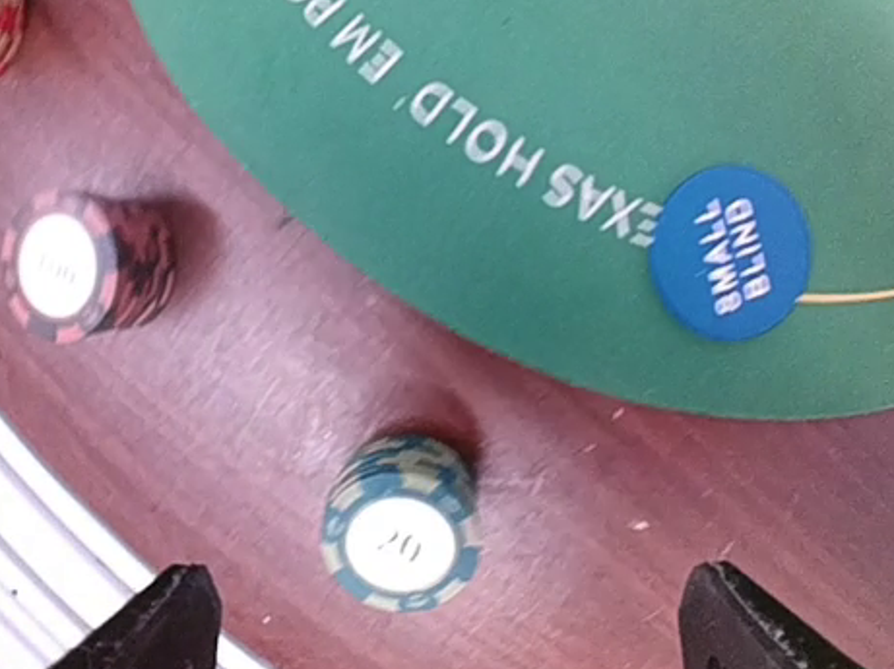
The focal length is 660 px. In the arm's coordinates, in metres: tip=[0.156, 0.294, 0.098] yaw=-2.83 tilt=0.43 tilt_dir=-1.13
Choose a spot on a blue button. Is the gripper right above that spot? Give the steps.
Blue button: at (730, 254)
Spot straight below the gripper: (465, 481)
Gap right in the image ≈ 0.073 m
Gap up in the image ≈ 0.055 m
Image right, in the arm's axes = (cos(yaw), sin(yaw)) = (cos(-2.83), sin(-2.83)) = (-0.952, -0.307)
Image up, in the arm's axes = (-sin(yaw), cos(yaw)) = (0.307, -0.952)
Move = gap right × image right + gap up × image up = 0.073 × (-0.952, -0.307) + 0.055 × (0.307, -0.952) = (-0.053, -0.075) m
Goal = tip + move = (0.156, 0.294) + (-0.053, -0.075) = (0.103, 0.219) m
Distance to move = √((-0.053)² + (-0.075)²) = 0.092 m
Lined up (within 0.02 m)? 0.092 ≥ 0.02, so no
